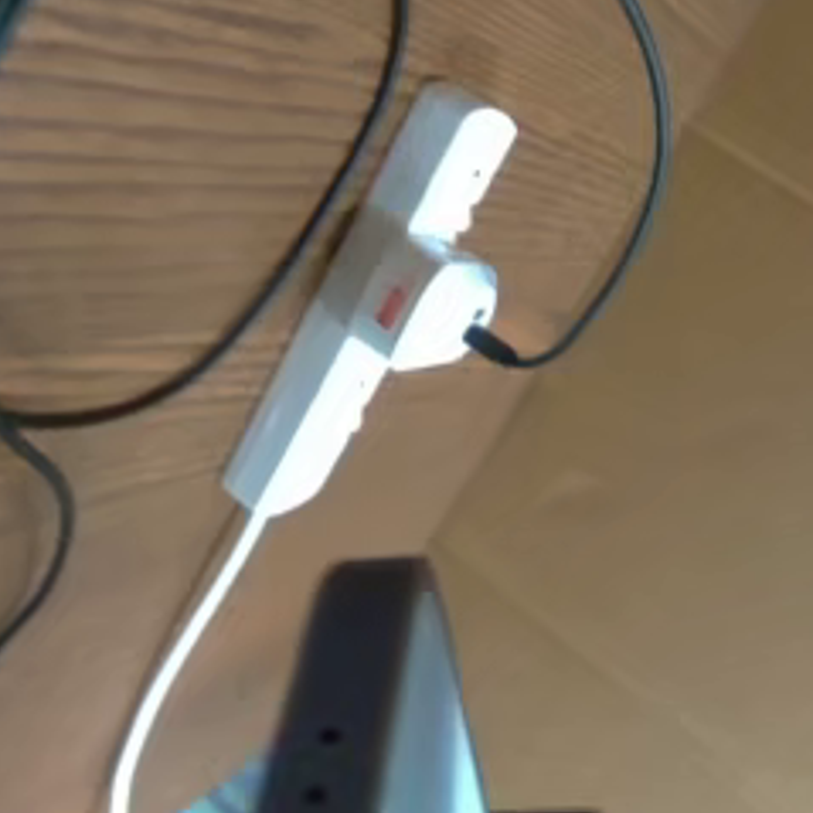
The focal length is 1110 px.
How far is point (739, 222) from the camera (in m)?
0.786
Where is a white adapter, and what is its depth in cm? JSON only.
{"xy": [406, 290], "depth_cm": 44.3}
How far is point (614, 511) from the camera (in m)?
0.852
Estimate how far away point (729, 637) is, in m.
0.831
